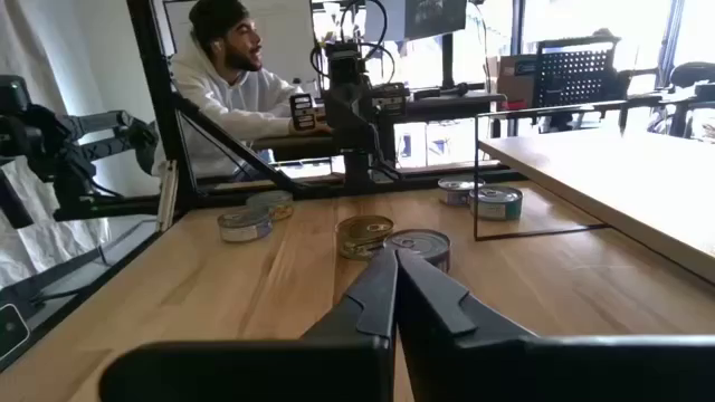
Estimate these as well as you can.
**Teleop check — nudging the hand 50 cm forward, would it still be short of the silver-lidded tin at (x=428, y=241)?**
No.

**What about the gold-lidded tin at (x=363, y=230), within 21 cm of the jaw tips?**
No.

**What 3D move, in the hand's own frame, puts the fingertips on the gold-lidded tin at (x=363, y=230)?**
Left: 1.4 cm, then down: 16.4 cm, then forward: 37.5 cm.

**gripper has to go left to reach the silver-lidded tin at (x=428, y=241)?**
No.

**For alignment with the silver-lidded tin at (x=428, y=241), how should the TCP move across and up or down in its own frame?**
Right: 6.9 cm, then down: 15.6 cm.

